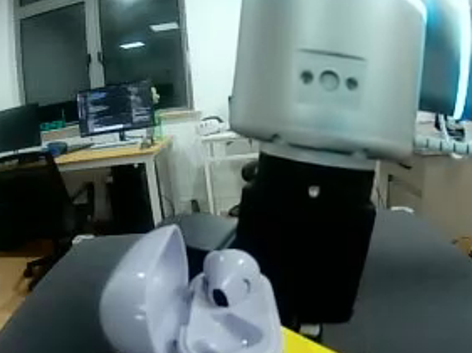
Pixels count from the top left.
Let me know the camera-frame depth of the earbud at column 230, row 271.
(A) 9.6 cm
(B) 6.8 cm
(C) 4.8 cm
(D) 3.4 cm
(A)
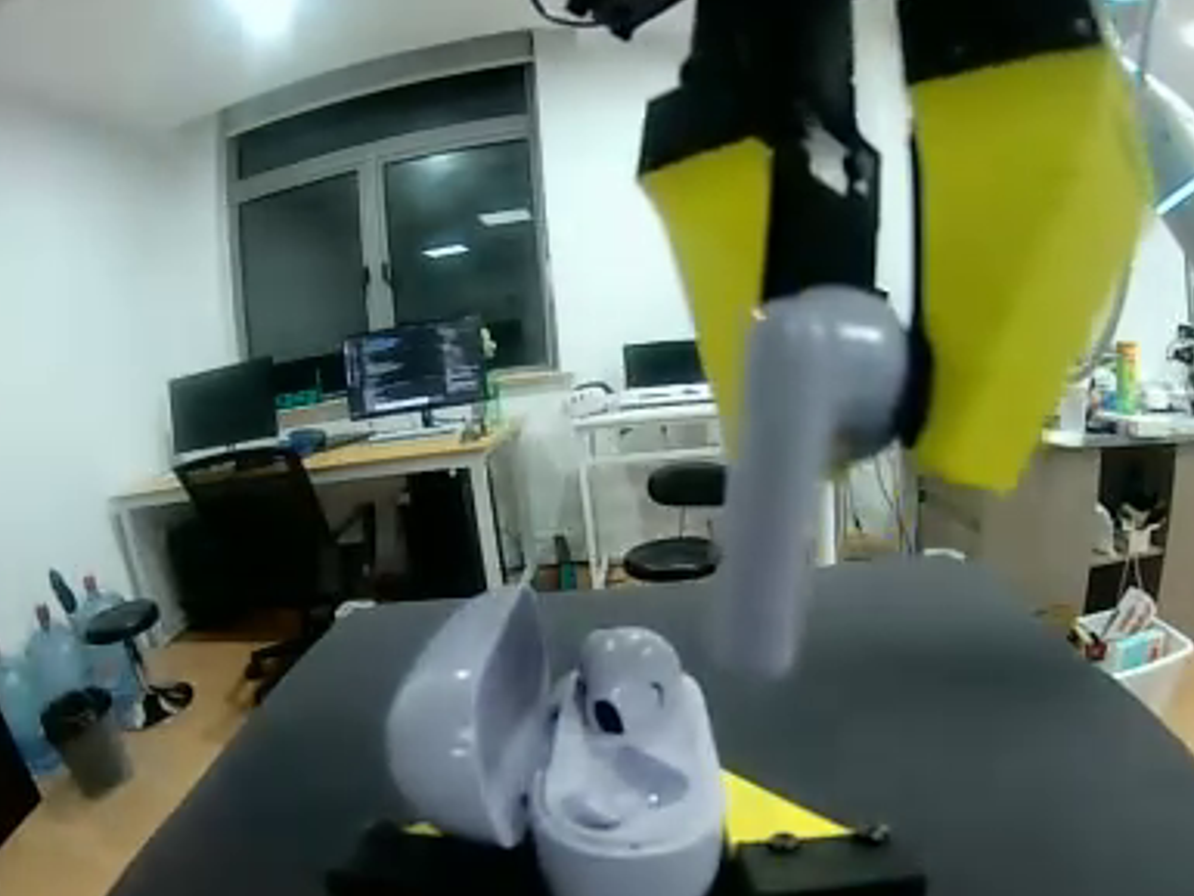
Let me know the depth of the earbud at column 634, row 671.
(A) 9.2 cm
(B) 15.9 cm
(A)
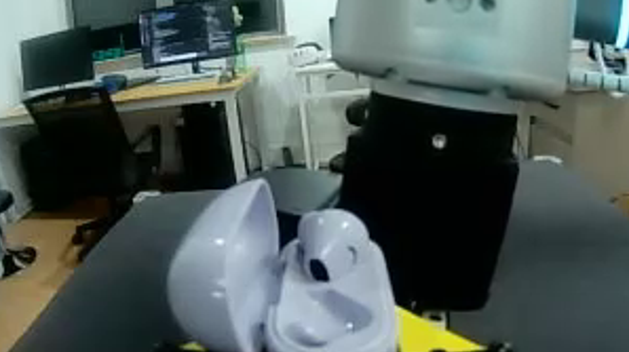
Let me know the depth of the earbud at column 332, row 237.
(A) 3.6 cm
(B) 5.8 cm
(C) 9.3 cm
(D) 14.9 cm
(C)
